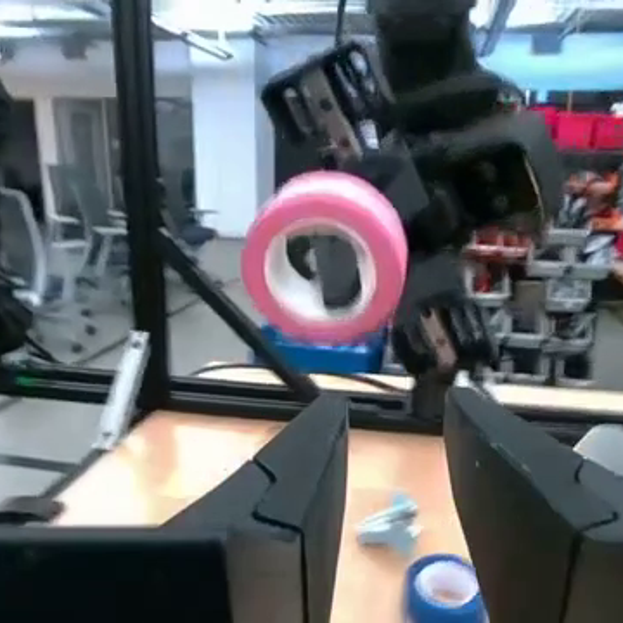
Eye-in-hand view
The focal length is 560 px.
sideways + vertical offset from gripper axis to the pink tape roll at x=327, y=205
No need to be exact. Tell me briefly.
It's 1 centimeter left and 2 centimeters up.
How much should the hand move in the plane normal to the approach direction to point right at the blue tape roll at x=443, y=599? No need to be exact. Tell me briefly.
The gripper should go 6 centimeters right and 27 centimeters down.
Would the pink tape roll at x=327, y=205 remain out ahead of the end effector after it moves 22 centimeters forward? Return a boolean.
False
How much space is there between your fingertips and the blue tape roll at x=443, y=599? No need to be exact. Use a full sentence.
The distance separating the blue tape roll at x=443, y=599 from the fingertips is 35 centimeters.
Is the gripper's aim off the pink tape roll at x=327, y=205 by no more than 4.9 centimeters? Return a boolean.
True
